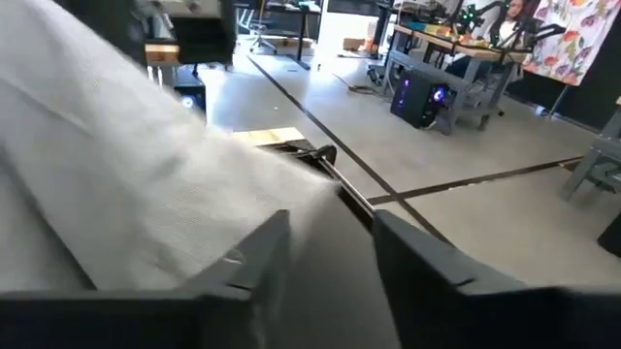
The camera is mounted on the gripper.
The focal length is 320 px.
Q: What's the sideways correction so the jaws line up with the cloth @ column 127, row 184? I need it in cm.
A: left by 9.1
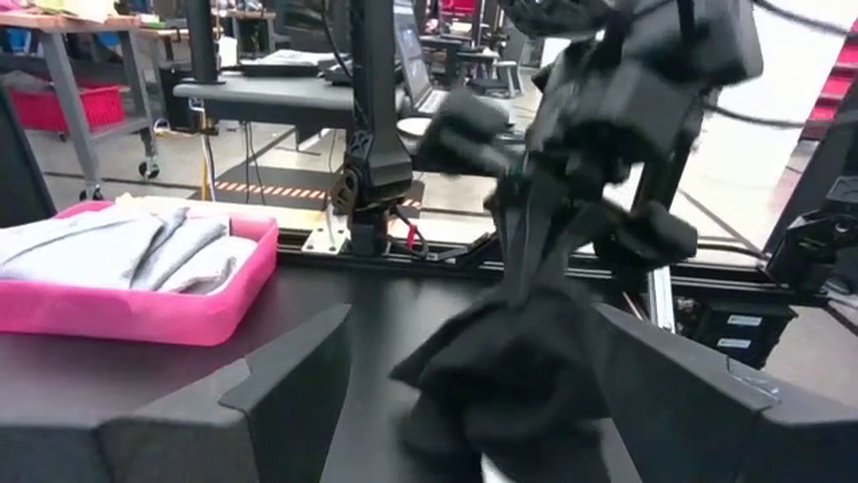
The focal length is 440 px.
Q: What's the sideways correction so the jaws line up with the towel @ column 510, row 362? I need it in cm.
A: right by 3.8
